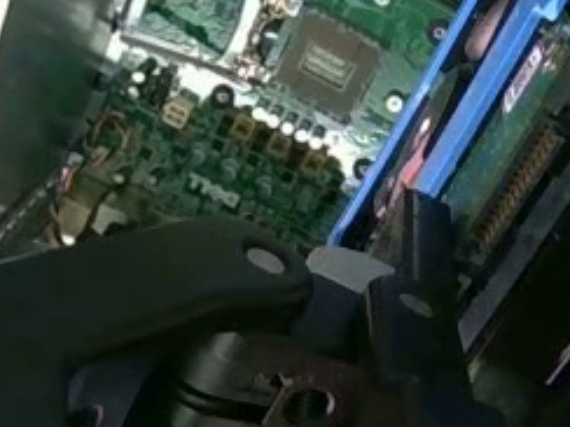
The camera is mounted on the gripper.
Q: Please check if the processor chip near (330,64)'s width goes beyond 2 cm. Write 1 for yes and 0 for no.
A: 1
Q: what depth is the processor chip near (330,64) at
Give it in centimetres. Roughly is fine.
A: 42 cm
